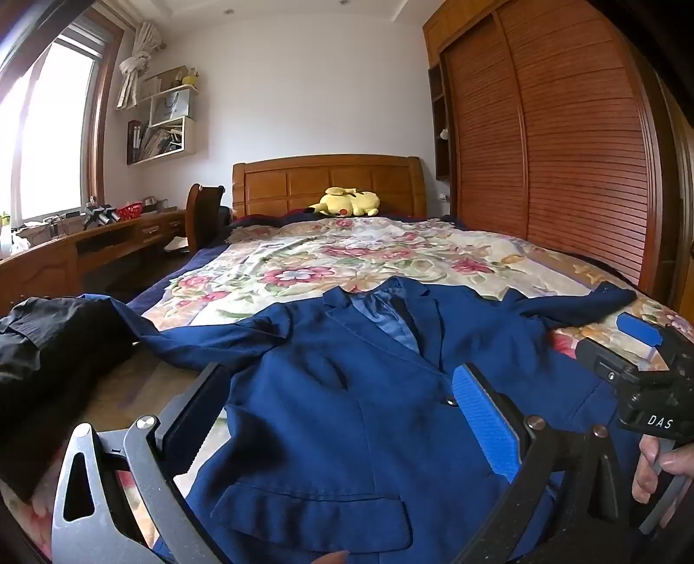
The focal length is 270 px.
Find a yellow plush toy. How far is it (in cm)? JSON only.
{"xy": [343, 202], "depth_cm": 159.5}
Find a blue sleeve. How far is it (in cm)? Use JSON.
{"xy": [558, 312], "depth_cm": 33.9}
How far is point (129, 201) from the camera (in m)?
1.407
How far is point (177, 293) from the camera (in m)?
0.608
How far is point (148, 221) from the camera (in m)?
1.225
